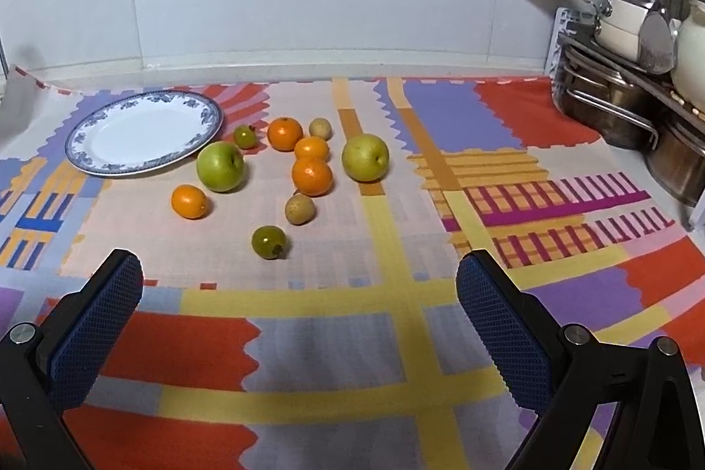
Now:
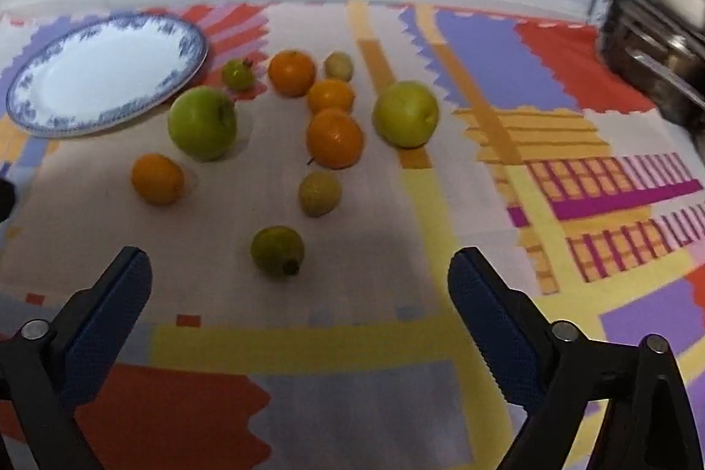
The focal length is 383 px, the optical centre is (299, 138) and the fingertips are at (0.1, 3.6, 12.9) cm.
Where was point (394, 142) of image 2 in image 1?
[356, 178]
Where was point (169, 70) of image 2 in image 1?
[194, 133]
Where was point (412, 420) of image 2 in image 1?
[358, 350]
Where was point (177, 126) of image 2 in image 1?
[203, 169]
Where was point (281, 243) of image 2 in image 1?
[270, 236]
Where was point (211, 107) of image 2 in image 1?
[226, 155]
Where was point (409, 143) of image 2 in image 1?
[366, 178]
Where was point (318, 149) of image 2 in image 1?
[299, 183]
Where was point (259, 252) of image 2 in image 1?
[256, 242]
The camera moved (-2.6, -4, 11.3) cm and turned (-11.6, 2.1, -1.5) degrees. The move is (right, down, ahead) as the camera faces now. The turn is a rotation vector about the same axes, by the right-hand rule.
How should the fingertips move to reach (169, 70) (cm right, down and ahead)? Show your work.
Same point in image 1: (194, 133)
Lens distortion: too large to triangulate
Depth by eye ≈ 33.7 cm
Right of the camera ≈ -12.1 cm
Down from the camera ≈ -6.3 cm
From the fingertips = (right, down, depth) - fingertips = (-12.1, -6.3, 33.7) - (0.1, 3.6, 12.9) = (-12.2, -9.9, 20.8) cm
Between the fingers? no
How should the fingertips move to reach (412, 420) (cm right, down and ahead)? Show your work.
Same point in image 1: (358, 350)
Lens distortion: too large to triangulate
Depth by eye ≈ 14.0 cm
Right of the camera ≈ 5.4 cm
Down from the camera ≈ 13.5 cm
From the fingertips = (right, down, depth) - fingertips = (5.4, 13.5, 14.0) - (0.1, 3.6, 12.9) = (5.3, 9.9, 1.1) cm
Between the fingers? no
